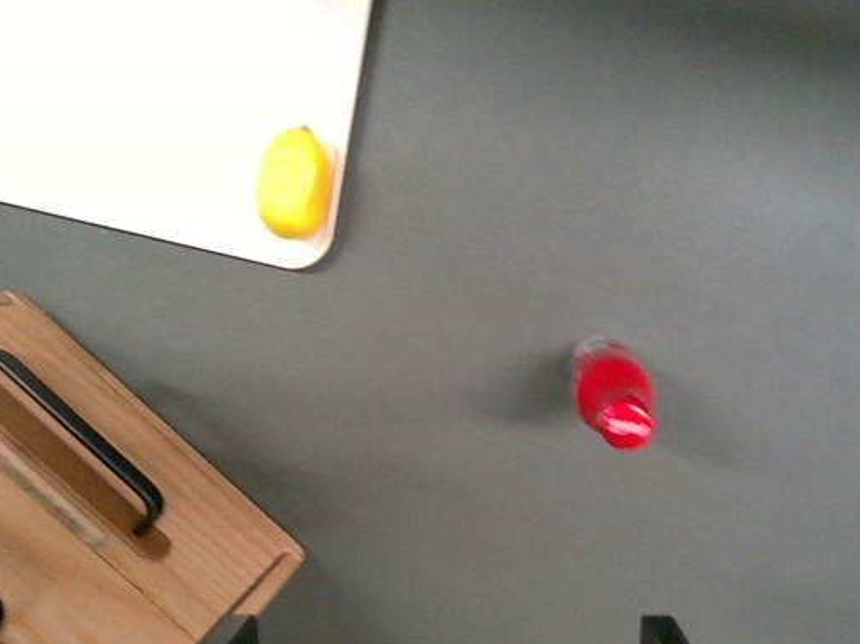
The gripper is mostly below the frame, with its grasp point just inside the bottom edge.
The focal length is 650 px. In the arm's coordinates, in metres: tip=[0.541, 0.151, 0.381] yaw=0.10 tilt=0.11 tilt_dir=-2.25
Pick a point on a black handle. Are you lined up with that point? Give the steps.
Black handle: pixel (5, 361)
Going straight down, the gripper lands at: (511, 370)
Offset right in the image ≈ -0.345 m
Offset up in the image ≈ 0.029 m
Image right, in the arm's axes = (cos(yaw), sin(yaw)) = (cos(0.10), sin(0.10)) = (0.995, 0.100)
Image up, in the arm's axes = (-sin(yaw), cos(yaw)) = (-0.100, 0.995)
Move = offset right × image right + offset up × image up = -0.345 × (0.995, 0.100) + 0.029 × (-0.100, 0.995) = (-0.346, -0.006) m
Goal = tip + move = (0.541, 0.151) + (-0.346, -0.006) = (0.195, 0.145) m
Length of the move = √((-0.346)² + (-0.006)²) = 0.346 m
Lined up (within 0.02 m)? 0.346 ≥ 0.02, so no
